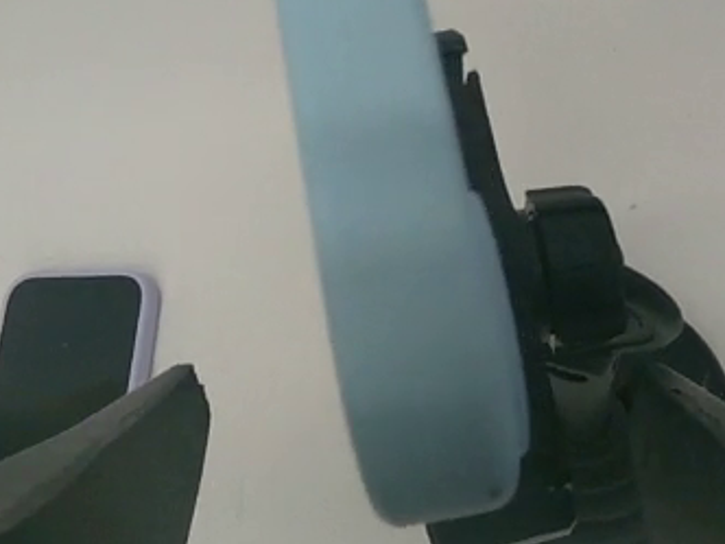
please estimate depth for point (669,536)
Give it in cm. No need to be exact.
12

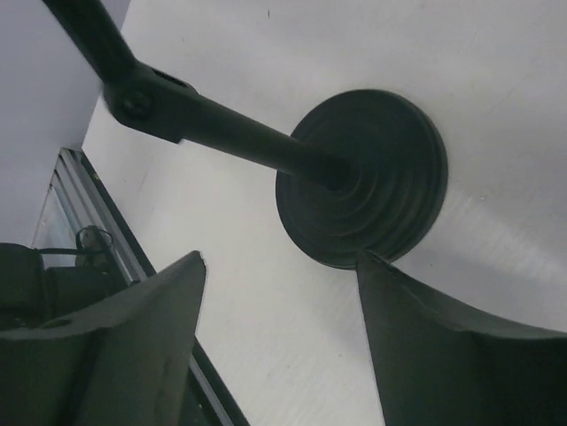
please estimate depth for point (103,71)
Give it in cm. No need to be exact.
10

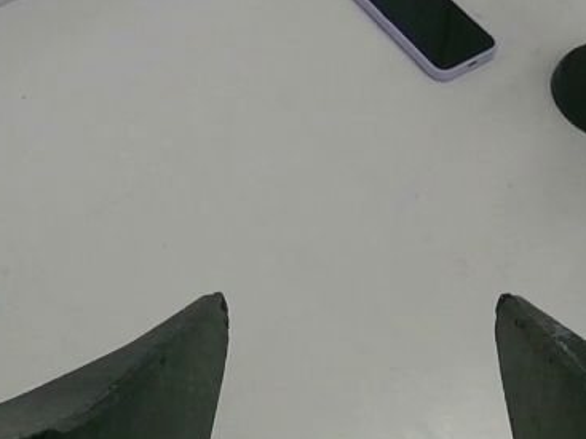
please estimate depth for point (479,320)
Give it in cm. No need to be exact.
43

